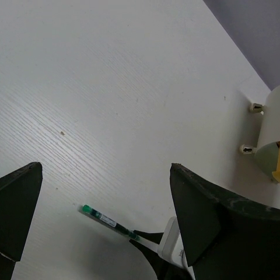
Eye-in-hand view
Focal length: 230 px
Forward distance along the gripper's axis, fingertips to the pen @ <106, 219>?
Along the gripper's pointing direction, the pen @ <106, 219> lies ahead of the fingertips by 4.5 cm.

